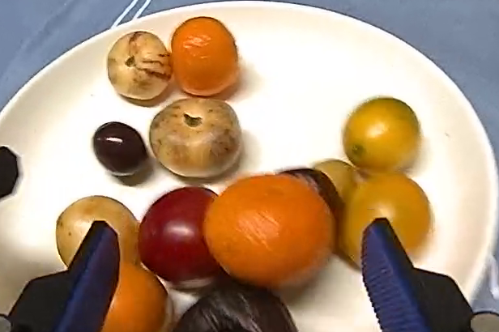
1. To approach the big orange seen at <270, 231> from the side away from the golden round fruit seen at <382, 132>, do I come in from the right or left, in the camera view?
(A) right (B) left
B
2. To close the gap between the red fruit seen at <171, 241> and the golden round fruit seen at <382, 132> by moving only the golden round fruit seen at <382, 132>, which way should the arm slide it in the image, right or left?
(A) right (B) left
B
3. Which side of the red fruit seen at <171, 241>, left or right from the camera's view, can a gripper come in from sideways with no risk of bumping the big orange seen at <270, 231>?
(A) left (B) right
A
